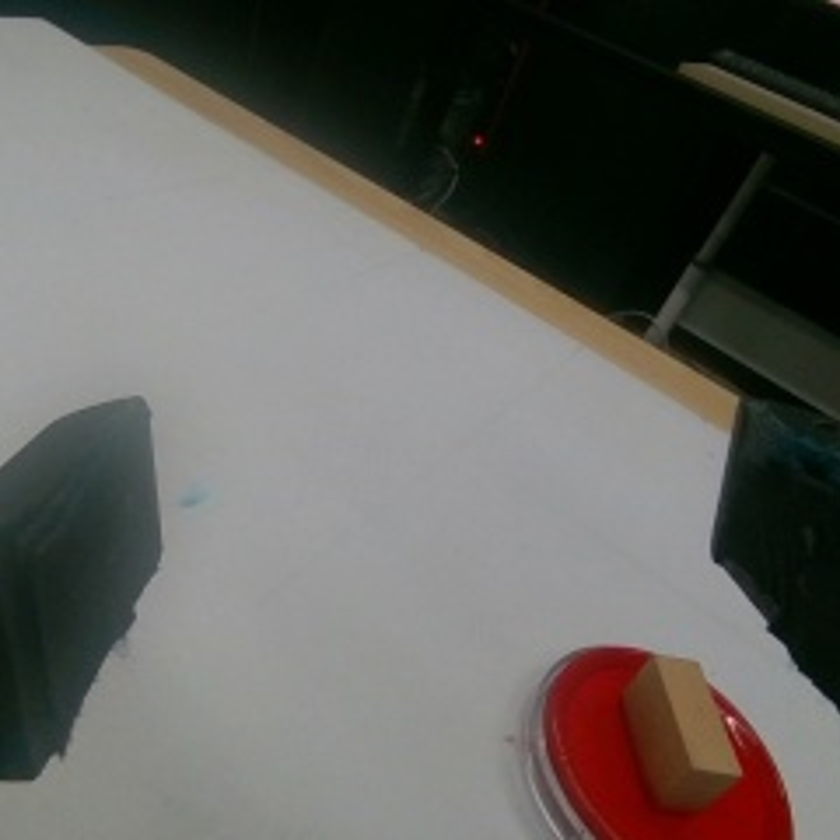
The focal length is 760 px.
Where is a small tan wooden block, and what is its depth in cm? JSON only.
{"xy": [673, 719], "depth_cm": 20.3}
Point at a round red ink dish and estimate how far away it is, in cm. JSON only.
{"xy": [586, 782], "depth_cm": 20.7}
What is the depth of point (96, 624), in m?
0.08
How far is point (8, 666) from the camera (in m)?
0.06
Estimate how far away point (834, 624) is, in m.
0.08
